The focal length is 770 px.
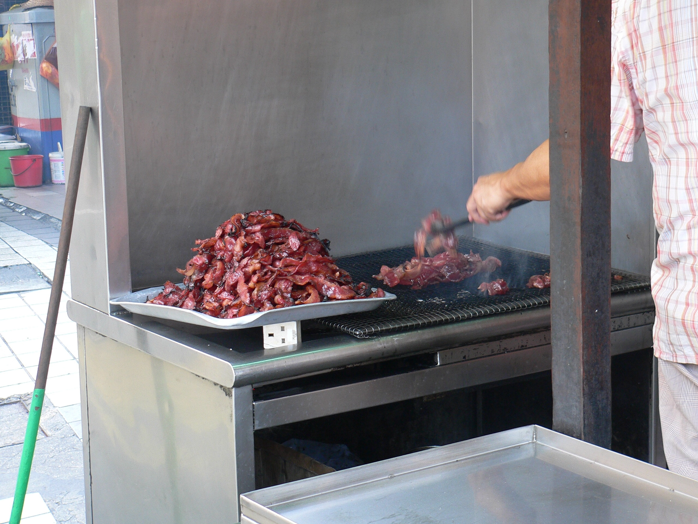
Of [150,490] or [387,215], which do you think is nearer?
[150,490]

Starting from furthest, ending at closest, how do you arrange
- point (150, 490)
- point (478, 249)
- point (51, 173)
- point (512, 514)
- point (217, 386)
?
point (51, 173), point (478, 249), point (150, 490), point (217, 386), point (512, 514)

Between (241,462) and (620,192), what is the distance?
1853mm

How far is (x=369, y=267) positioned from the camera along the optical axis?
10.1 feet

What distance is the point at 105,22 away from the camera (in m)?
2.37

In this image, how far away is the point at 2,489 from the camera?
3740 mm

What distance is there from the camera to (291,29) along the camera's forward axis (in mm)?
3062

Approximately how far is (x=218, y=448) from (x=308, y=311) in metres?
0.44

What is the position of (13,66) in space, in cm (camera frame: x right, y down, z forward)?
(-562, -327, 1283)

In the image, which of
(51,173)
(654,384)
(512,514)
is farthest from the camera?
(51,173)

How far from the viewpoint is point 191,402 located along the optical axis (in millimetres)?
2146

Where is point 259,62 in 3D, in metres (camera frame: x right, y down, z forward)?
(-0.35, -0.78, 3.00)

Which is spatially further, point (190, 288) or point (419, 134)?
point (419, 134)

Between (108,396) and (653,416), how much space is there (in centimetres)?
198

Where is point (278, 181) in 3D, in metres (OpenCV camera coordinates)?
(-0.29, -0.33, 3.10)

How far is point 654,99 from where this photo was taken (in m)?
1.73

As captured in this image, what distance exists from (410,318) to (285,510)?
1099 millimetres

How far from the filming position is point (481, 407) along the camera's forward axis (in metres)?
3.51

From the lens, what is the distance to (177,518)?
7.48 feet

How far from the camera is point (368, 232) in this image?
134 inches

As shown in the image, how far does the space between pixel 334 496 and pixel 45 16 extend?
12.4 metres

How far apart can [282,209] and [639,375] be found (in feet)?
5.04

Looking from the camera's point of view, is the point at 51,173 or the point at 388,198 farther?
the point at 51,173
